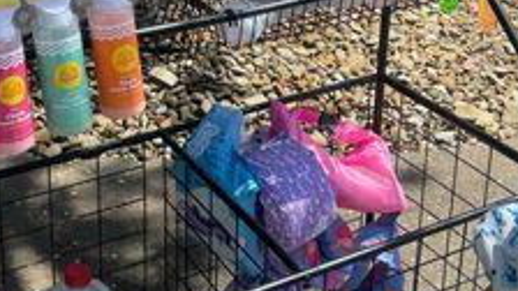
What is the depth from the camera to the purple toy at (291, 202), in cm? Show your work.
Opposite edges: (272, 136), (300, 251)
Real span across the line of sight ≈ 30.1 cm
Span in the image = sqrt((300 - 272)^2 + (251 - 136)^2) = 118 px
Focal length ≈ 1030 px
Depth = focal length * real span / span in the image = 1030 * 30.1 / 118 = 262.7 cm
